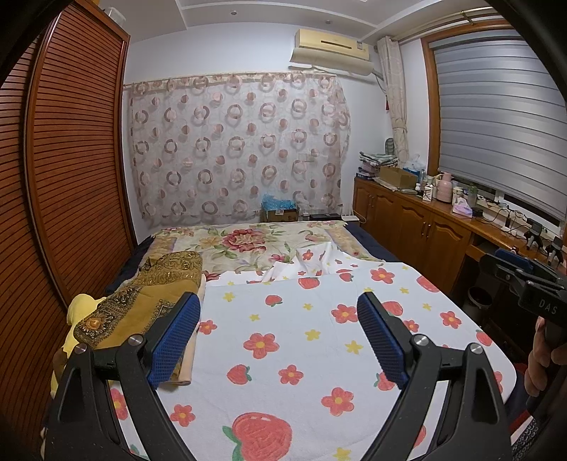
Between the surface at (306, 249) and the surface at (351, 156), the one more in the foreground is the surface at (306, 249).
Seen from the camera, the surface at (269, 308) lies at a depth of 0.39 m.
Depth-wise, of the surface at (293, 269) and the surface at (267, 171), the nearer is the surface at (293, 269).
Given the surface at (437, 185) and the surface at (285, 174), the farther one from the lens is the surface at (285, 174).
